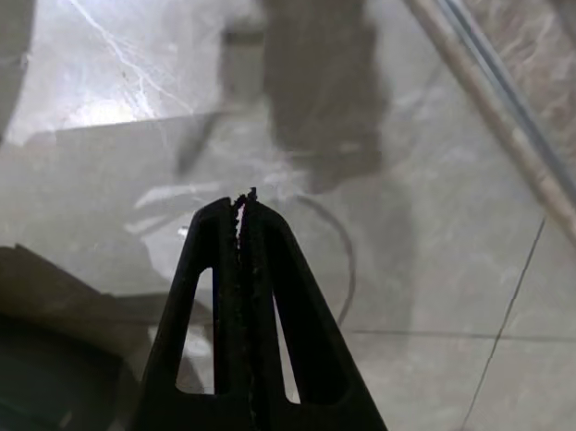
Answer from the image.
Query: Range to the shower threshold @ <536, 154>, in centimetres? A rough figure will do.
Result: 58 cm.
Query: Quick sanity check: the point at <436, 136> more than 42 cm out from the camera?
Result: yes
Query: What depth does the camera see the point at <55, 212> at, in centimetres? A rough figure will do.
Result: The point at <55, 212> sits about 57 cm away.
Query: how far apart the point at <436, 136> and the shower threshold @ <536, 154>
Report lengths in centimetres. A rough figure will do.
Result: They're about 9 cm apart.
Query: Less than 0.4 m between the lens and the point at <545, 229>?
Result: no
